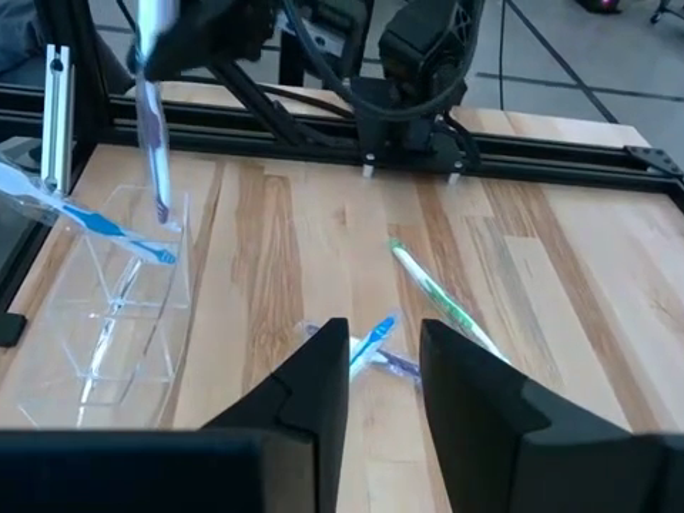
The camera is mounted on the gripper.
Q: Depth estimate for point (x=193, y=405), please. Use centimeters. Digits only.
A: 32.9
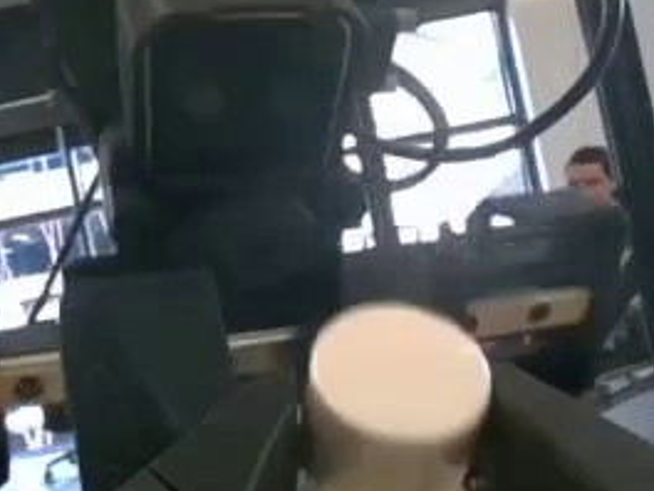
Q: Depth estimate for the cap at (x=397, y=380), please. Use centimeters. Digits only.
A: 9.5
